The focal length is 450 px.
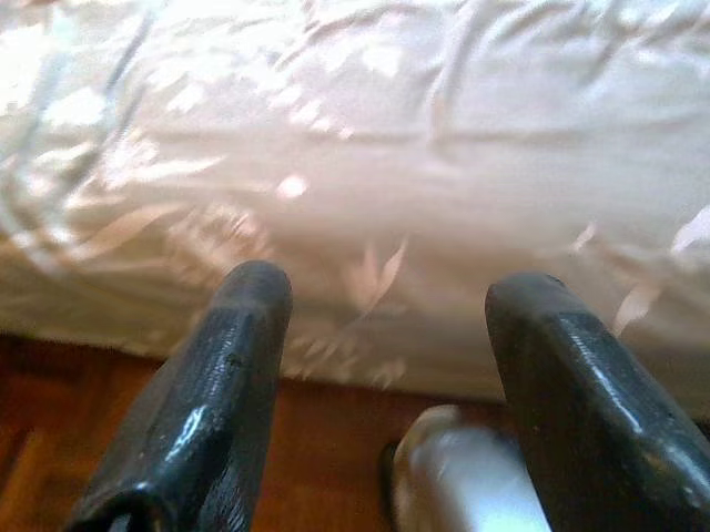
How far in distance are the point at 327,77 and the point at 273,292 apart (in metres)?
0.337

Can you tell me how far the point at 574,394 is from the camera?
6.5 cm

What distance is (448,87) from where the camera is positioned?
0.369 m

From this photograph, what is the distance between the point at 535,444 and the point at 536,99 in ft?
1.131

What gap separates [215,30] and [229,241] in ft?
0.682

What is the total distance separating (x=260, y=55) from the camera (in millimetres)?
392

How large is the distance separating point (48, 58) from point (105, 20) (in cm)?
6.3

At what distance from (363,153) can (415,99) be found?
6.8 centimetres

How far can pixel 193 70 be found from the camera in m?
0.390

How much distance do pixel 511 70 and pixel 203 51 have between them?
0.270 meters

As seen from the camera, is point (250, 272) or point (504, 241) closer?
point (250, 272)

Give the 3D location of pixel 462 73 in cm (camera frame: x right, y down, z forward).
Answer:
(9.0, -16.0, 37.4)

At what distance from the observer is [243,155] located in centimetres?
35.5

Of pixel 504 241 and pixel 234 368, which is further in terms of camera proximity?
pixel 504 241

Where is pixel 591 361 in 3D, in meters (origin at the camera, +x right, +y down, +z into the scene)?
(0.034, 0.014, 0.064)

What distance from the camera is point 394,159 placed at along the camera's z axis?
34.6 cm

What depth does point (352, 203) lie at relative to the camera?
0.336m

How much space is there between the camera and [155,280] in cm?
37.2

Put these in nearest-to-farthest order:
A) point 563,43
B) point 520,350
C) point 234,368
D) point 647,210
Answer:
point 234,368 < point 520,350 < point 647,210 < point 563,43

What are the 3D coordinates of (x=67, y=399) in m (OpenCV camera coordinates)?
(-0.508, 0.240, 0.781)

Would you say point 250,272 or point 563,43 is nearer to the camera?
point 250,272

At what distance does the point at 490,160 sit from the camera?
1.117 ft

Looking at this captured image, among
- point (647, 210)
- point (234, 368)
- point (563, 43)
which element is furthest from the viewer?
point (563, 43)
